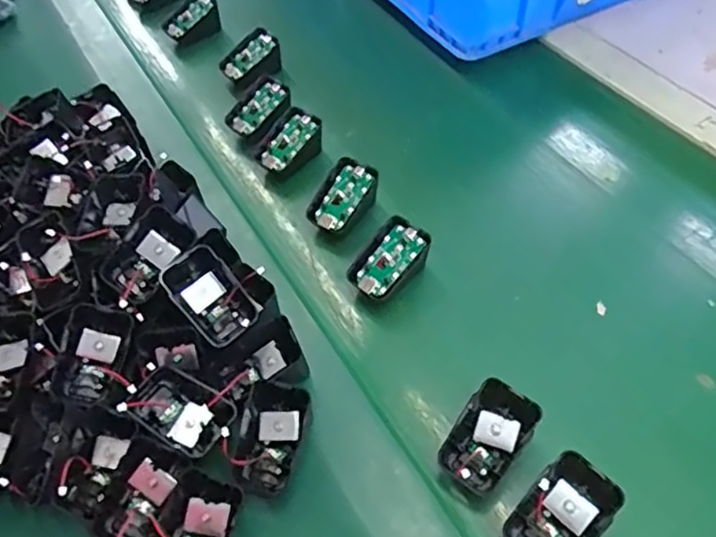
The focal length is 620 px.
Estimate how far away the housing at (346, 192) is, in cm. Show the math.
Edges: (367, 165), (324, 233)
Actual size: about 7.2 cm
Apparent size = sqrt((367 - 324)^2 + (233 - 165)^2) = 80 px
Distance = focal length * actual size / apparent size = 620 * 7.2 / 80 = 55.8 cm
